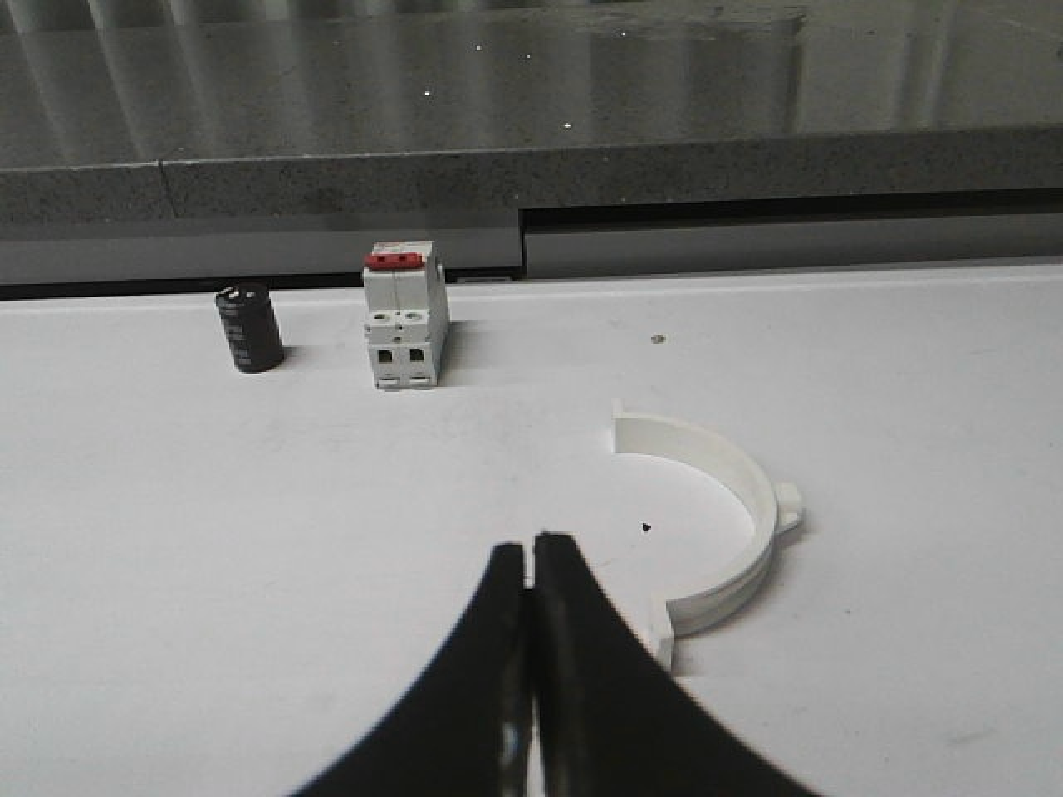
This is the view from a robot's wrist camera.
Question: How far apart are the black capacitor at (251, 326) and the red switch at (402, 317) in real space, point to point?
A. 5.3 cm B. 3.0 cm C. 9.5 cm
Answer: C.

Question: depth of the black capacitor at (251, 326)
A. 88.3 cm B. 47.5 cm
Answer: B.

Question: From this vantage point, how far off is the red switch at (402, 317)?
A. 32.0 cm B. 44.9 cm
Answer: B.

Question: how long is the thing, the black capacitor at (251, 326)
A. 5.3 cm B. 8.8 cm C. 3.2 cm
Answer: A.

